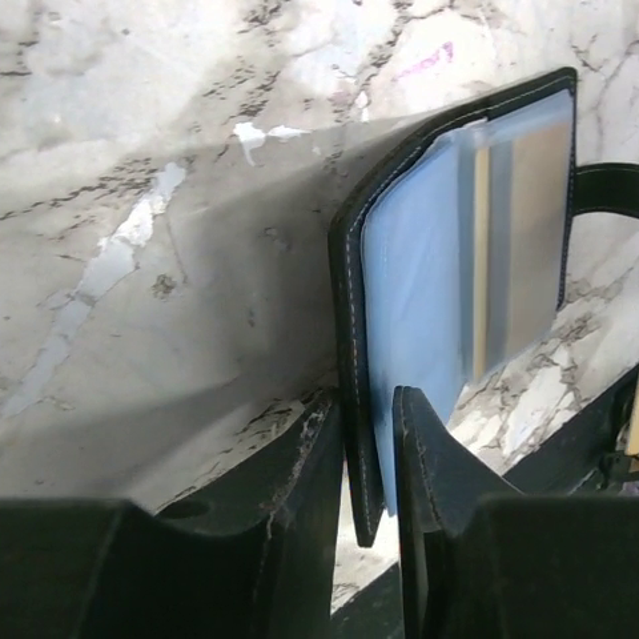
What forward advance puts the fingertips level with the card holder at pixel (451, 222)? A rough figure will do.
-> 0.06 metres
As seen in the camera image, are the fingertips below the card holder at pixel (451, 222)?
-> yes
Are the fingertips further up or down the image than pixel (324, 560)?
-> up
